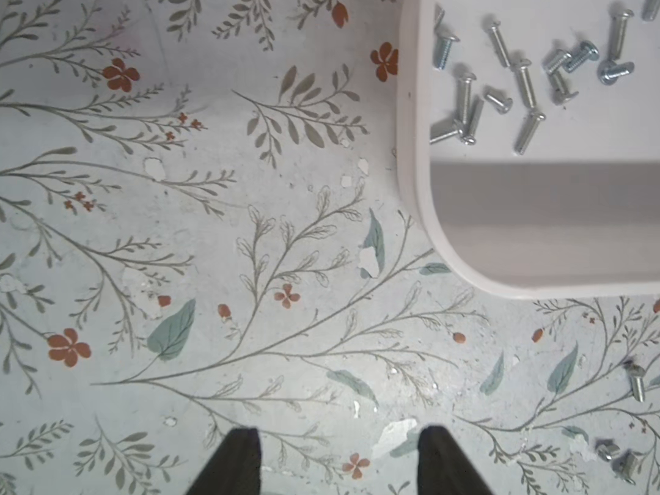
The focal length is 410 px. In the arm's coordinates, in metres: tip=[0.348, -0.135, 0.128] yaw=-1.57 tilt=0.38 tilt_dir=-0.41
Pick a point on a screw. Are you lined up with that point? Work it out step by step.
Screw: pixel (535, 118)
Going straight down, the gripper lands at: (310, 289)
Error right in the picture ≈ 0.118 m
Error up in the picture ≈ 0.083 m
Picture right, in the arm's axes = (cos(yaw), sin(yaw)) = (cos(-1.57), sin(-1.57)) = (0.001, -1.000)
Picture up, in the arm's axes = (-sin(yaw), cos(yaw)) = (1.000, 0.001)
Move = error right × picture right + error up × picture up = 0.118 × (0.001, -1.000) + 0.083 × (1.000, 0.001) = (0.083, -0.118) m
Goal = tip + move = (0.348, -0.135) + (0.083, -0.118) = (0.431, -0.253) m
Distance to move = √(0.083² + (-0.118)²) = 0.144 m
Lined up (within 0.02 m)? 0.144 ≥ 0.02, so no
